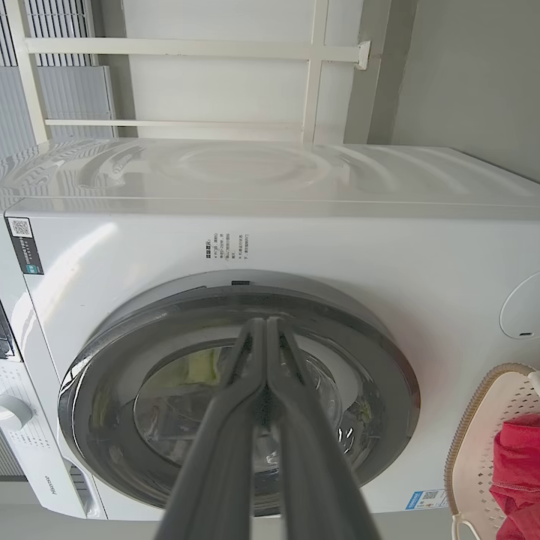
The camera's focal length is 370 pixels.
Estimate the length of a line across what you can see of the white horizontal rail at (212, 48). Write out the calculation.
Actual size ≈ 80.5 cm
Edge pixels: (25, 42), (366, 53)
Size in pixels = √((366 − 25)² + (53 − 42)²) = 341 px
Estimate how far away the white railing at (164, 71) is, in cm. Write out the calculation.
Actual size ≈ 71.8 cm
Edge pixels: (19, 71), (320, 71)
Size in pixels = 320 − 19 = 301 px
Depth = focal length × actual size / size in pixels = 370 × 71.8 / 301 = 88.3 cm
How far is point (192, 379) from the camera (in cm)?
46.6
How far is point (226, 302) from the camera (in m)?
0.35
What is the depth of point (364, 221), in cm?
36.4
